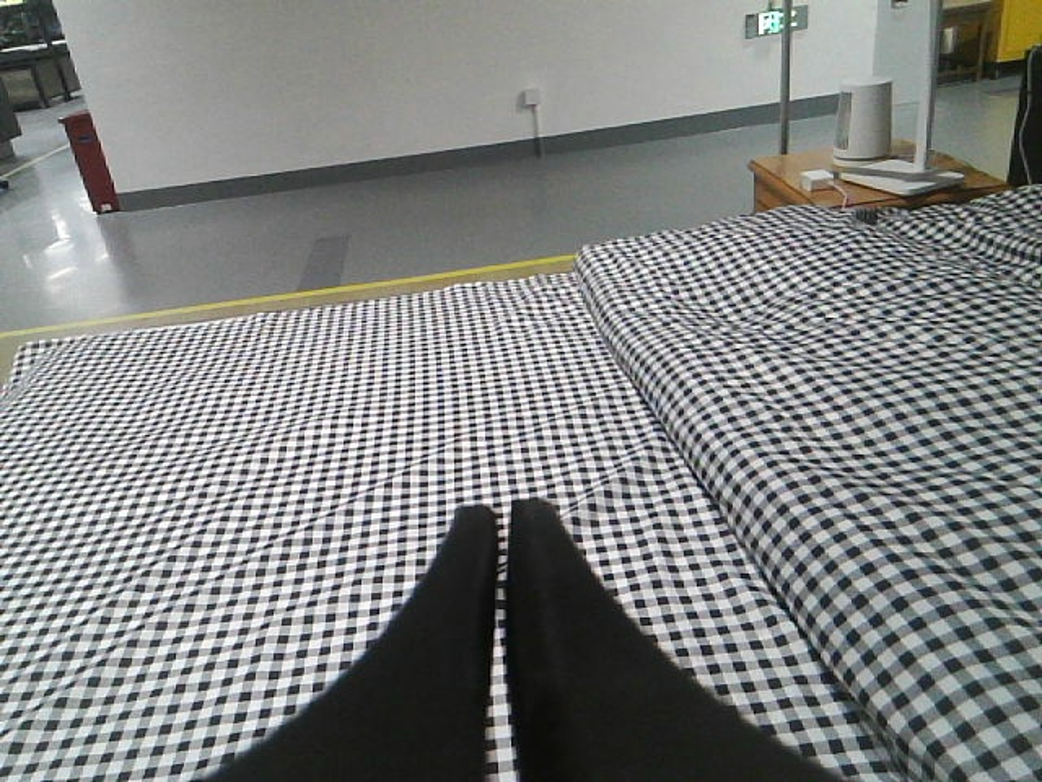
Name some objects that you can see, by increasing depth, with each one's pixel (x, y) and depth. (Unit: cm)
white cylindrical device: [865, 109]; 185.1 cm
wooden side table: [775, 176]; 193.5 cm

